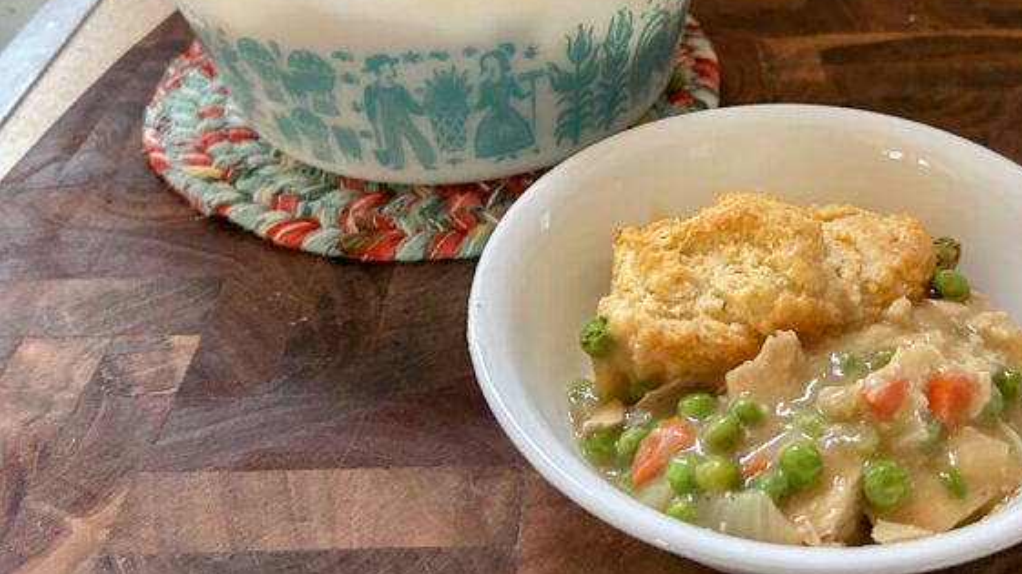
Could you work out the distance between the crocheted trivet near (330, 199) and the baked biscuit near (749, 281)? 148 mm
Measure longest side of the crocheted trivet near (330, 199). 169 mm
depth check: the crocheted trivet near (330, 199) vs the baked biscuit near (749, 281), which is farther the crocheted trivet
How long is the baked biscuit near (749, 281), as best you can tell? 84 mm
